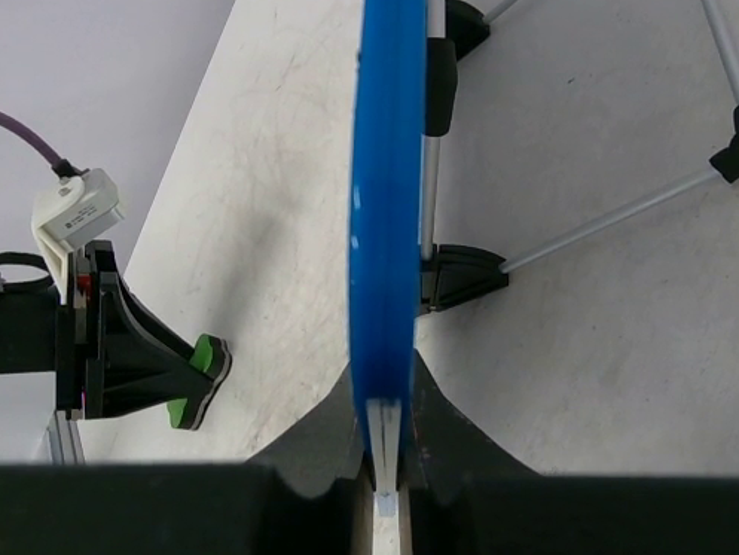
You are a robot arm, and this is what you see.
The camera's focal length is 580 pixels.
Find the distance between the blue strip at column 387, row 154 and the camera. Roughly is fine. 0.07 metres
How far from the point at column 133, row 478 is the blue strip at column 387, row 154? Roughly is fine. 0.05 metres
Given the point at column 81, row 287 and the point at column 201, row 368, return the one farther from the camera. the point at column 201, row 368
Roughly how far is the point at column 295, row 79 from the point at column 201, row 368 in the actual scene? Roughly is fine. 0.26 metres
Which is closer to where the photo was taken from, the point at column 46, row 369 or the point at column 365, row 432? the point at column 365, row 432
